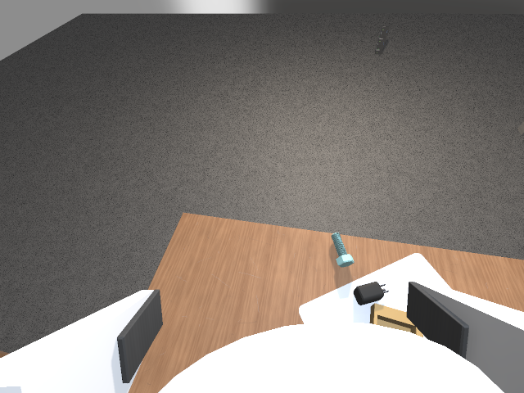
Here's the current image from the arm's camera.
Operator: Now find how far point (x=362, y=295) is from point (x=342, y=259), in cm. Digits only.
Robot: 7.8
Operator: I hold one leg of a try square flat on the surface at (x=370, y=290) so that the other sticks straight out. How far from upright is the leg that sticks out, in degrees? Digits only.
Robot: 1
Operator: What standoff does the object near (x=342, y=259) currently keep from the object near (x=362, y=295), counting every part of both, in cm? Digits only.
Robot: 5.0
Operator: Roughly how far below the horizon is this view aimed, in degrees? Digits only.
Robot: 52
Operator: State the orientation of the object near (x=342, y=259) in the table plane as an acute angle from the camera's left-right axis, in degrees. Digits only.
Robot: 81
